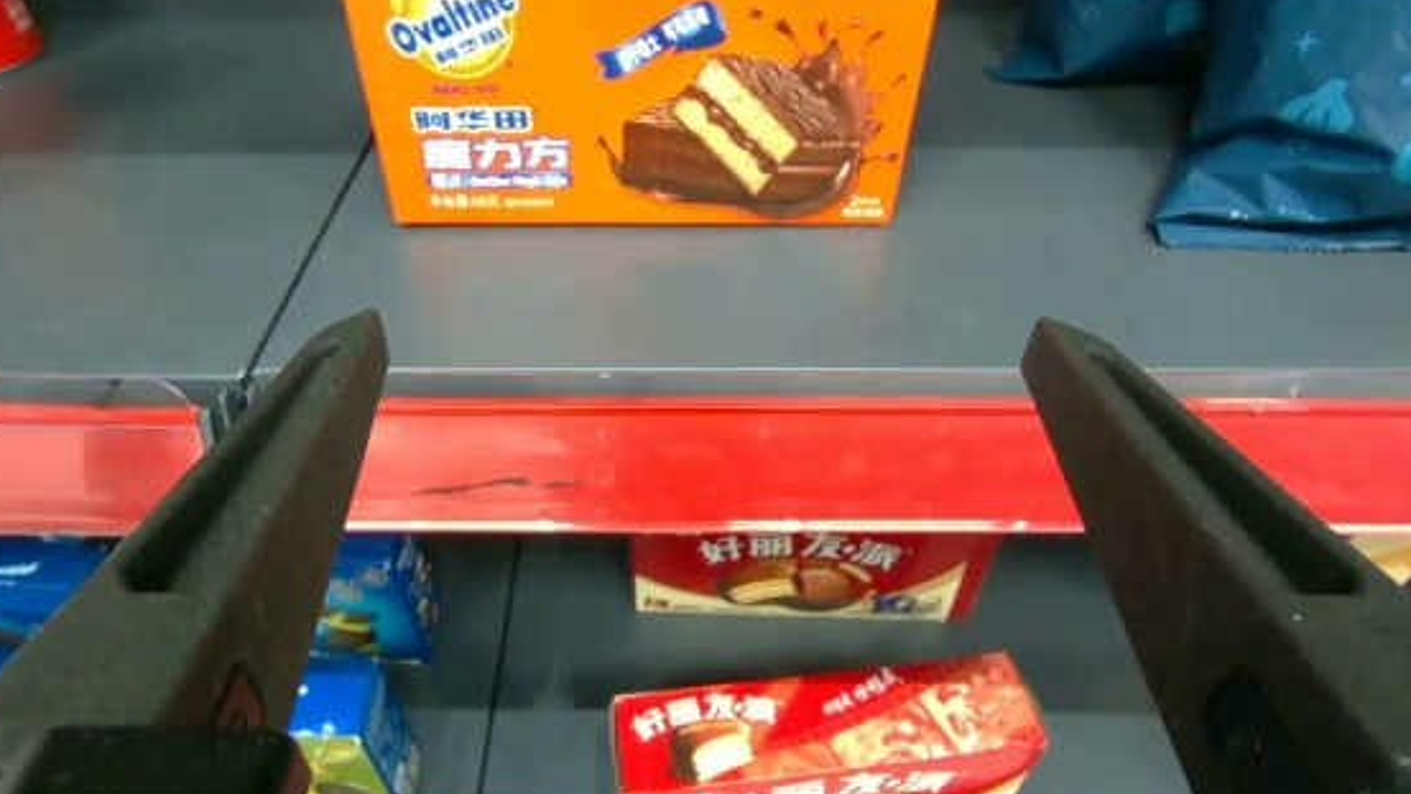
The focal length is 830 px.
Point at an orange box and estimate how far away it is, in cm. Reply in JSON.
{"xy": [644, 62], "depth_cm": 27.2}
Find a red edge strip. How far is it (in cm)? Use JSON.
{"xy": [657, 463], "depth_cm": 24.6}
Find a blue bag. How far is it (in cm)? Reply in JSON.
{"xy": [1317, 37], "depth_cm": 27.2}
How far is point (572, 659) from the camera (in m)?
0.626
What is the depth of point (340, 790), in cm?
47.3
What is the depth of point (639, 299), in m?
0.269
